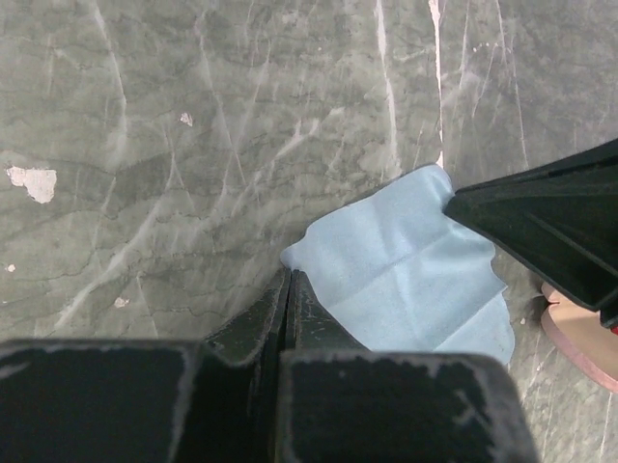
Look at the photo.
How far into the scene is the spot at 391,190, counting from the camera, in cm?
Approx. 18.6 centimetres
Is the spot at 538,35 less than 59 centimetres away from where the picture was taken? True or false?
True
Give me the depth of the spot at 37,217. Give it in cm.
Approx. 11.8 centimetres
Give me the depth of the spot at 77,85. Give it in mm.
Approx. 124 millimetres
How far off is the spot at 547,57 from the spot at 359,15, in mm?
Approx. 160 millimetres
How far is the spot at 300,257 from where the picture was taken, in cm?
Approx. 16.2 centimetres
